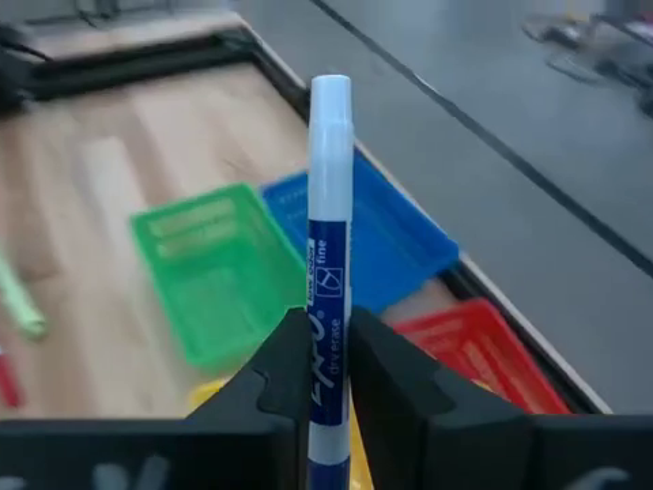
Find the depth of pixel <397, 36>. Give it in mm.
About 2723 millimetres.
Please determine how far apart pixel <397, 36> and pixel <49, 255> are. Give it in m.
About 2.745 metres.
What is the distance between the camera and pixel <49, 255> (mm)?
About 390 millimetres.
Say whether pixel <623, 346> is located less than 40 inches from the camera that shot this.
Nope.
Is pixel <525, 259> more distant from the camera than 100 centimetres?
Yep.
